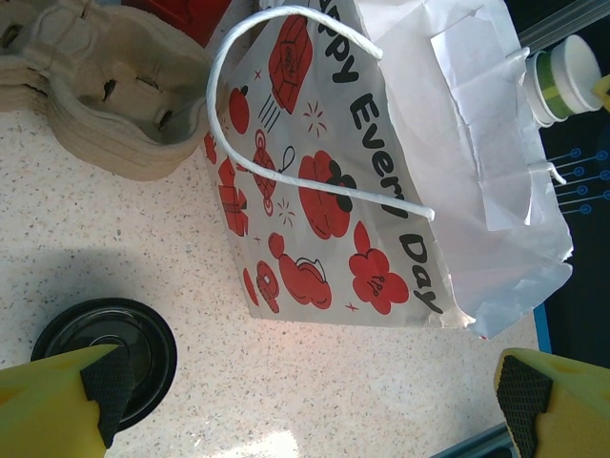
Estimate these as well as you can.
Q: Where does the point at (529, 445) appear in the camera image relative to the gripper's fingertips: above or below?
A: below
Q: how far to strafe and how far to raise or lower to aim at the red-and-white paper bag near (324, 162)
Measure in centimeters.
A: right: 0.8 centimeters / up: 0.7 centimeters
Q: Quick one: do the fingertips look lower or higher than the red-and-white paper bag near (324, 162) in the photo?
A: lower
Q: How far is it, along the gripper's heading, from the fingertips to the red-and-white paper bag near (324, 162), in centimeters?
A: 14.8 centimeters
